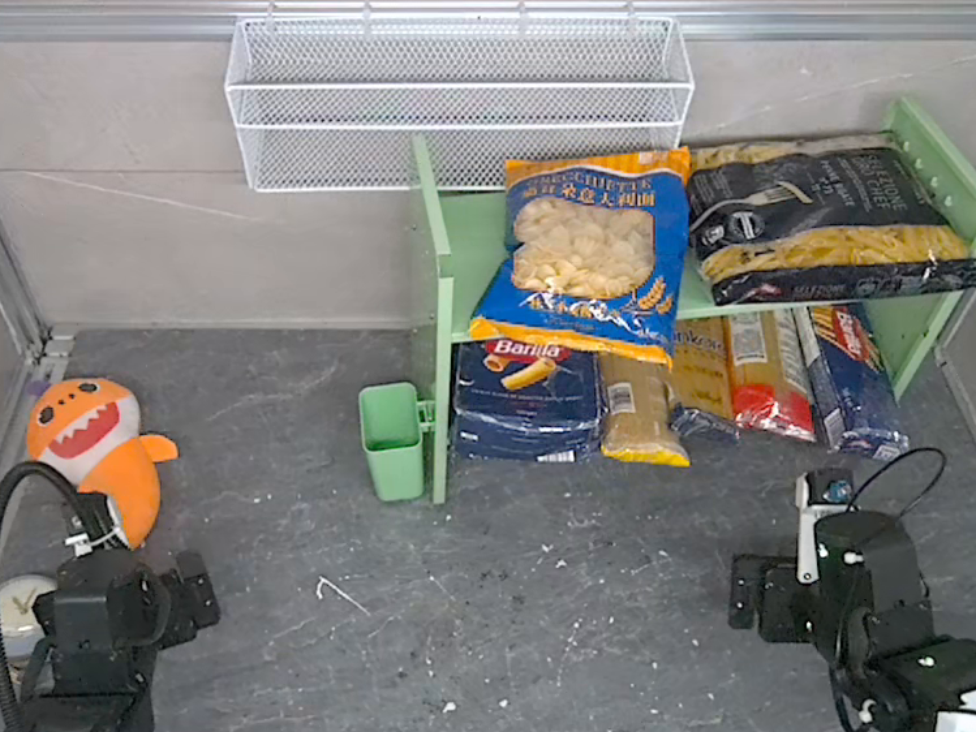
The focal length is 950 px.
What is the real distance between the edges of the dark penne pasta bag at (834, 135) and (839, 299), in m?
0.178
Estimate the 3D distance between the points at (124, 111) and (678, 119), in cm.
58.3
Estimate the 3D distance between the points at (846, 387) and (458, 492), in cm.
41.9
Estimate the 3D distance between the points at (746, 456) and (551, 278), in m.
0.428
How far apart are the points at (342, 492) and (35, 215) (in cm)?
49.5
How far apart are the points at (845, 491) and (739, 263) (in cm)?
22.1
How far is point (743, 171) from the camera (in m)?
0.910
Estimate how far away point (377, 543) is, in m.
1.028
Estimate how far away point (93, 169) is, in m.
1.109
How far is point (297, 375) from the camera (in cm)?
118.7
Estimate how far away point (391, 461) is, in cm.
100.3
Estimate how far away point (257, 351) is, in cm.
121.4
